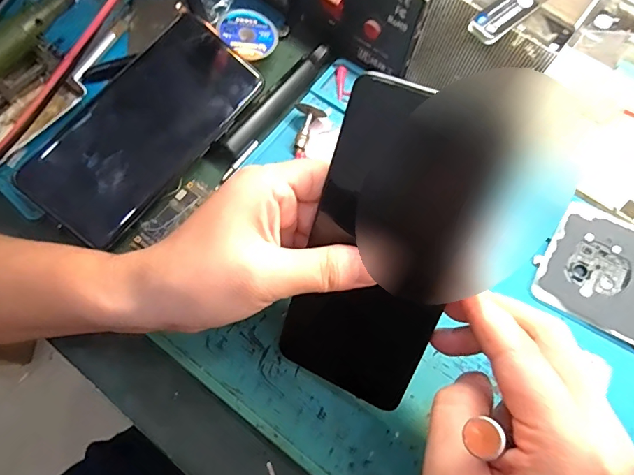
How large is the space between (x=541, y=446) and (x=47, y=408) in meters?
1.11

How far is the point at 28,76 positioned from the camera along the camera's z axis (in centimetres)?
31.3

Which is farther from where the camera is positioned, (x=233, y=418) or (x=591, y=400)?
(x=233, y=418)

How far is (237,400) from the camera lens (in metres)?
0.26

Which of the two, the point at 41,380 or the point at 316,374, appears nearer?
the point at 316,374

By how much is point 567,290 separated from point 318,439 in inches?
7.20

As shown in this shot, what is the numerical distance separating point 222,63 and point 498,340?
0.25 meters

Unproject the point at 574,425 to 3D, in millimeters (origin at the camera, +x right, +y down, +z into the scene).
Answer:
(90, 66, 157)

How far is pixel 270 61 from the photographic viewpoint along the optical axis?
346mm

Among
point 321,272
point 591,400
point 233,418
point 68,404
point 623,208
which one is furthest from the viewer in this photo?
point 68,404

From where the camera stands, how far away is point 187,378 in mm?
262

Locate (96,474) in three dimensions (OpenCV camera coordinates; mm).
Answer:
(-227, 244, 449)

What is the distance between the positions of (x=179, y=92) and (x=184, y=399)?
0.20 m

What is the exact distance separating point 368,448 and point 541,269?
0.16m

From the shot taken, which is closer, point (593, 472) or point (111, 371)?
point (593, 472)

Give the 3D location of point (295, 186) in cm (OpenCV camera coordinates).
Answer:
(-1.1, -2.5, 21.6)

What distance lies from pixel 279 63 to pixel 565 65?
0.22 m

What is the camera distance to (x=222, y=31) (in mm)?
327

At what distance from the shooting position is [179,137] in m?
0.30

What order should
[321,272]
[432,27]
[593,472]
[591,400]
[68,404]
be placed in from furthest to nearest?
1. [68,404]
2. [432,27]
3. [321,272]
4. [591,400]
5. [593,472]

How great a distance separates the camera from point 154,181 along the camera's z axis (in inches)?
11.65

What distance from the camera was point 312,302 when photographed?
0.847 feet

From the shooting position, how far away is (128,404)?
256 millimetres
